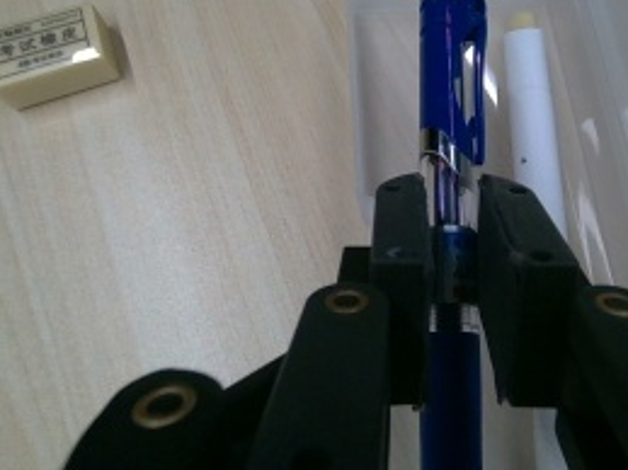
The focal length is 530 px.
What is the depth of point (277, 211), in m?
0.149
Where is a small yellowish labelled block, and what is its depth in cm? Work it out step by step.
Position in the image: (49, 52)
Endpoints: (36, 17), (59, 96)
Apparent span = sqrt((59 - 36)^2 + (96 - 17)^2) = 82 px
Real span: about 2.4 cm
Depth = focal length * real span / apparent span = 530 * 2.4 / 82 = 15.5 cm
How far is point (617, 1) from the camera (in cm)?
15.1
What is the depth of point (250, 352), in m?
0.135
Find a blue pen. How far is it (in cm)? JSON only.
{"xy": [452, 8], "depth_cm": 11.2}
